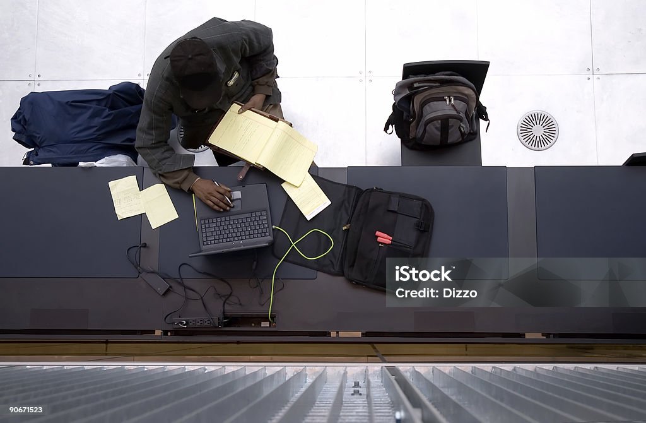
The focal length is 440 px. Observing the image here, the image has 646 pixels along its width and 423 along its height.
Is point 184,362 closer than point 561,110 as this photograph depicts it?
Yes

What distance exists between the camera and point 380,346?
5.53 feet

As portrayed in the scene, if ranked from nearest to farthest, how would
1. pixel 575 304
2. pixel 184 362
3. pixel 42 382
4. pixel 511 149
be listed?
pixel 42 382
pixel 184 362
pixel 575 304
pixel 511 149

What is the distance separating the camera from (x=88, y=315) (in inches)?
67.5

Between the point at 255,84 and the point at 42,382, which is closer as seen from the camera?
the point at 42,382

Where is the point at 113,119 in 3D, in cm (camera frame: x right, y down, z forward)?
(-94, -41, 196)

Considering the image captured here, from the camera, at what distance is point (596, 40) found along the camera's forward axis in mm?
2469

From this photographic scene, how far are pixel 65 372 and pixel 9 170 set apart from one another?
3.37 ft

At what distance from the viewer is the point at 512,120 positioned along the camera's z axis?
2400 millimetres

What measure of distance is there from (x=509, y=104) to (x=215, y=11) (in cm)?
176

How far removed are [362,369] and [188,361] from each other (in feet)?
1.74

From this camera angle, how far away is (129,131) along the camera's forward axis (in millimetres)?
2021

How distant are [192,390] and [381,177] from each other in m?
1.09

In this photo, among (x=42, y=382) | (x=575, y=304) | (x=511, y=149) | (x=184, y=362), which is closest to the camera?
(x=42, y=382)

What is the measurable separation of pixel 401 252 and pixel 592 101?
1.59 meters

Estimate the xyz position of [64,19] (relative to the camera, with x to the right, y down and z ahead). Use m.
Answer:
(-1.55, -1.15, 2.62)

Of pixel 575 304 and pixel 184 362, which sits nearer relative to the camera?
pixel 184 362

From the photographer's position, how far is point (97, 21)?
261 centimetres

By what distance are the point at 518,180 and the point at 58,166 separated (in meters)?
1.89

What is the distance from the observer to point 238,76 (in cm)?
176

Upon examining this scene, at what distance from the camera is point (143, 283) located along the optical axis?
1721mm

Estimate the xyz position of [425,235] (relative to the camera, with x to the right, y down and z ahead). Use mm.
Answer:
(393, 93, 1673)

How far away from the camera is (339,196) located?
173 centimetres
